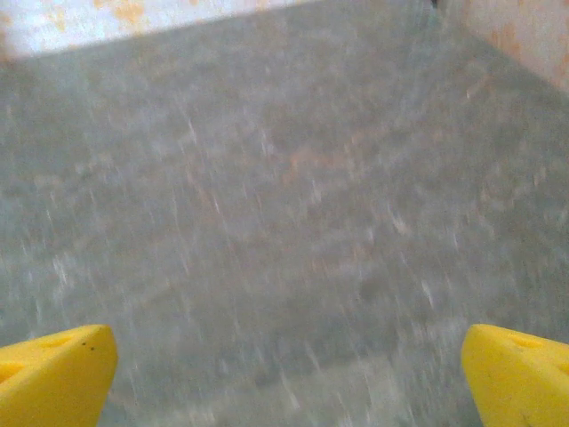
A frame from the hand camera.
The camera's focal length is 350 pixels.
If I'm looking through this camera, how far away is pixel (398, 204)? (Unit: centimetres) 20 centimetres
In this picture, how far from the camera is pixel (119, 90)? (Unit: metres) 0.31 metres
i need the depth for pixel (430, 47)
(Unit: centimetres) 31 centimetres
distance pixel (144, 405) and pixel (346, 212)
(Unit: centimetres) 13 centimetres
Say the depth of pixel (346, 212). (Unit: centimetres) 20 centimetres
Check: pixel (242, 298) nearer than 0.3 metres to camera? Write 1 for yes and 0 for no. 1
